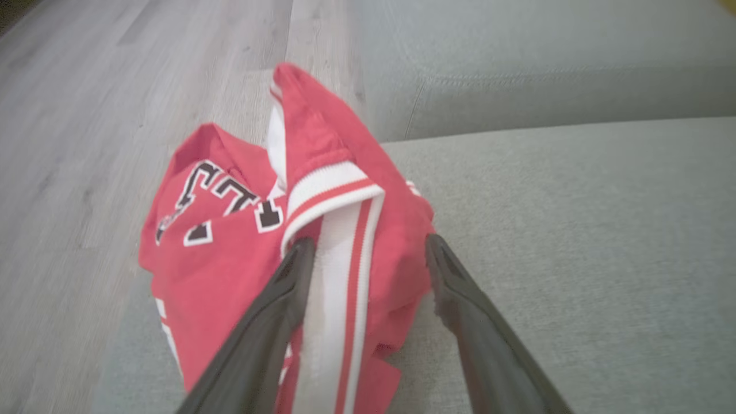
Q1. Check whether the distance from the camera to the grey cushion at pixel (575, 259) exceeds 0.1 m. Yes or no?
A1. Yes.

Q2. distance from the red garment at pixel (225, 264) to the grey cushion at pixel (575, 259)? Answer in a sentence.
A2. From the red garment at pixel (225, 264) to the grey cushion at pixel (575, 259) it is 0.205 m.

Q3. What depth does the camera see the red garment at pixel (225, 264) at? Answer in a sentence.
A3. Measured from the camera, the red garment at pixel (225, 264) is 0.129 m away.

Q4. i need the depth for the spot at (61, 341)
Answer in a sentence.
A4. Looking through the camera, the spot at (61, 341) is about 0.551 m away.

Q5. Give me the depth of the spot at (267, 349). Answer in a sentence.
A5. The spot at (267, 349) lies at roughly 0.065 m from the camera.

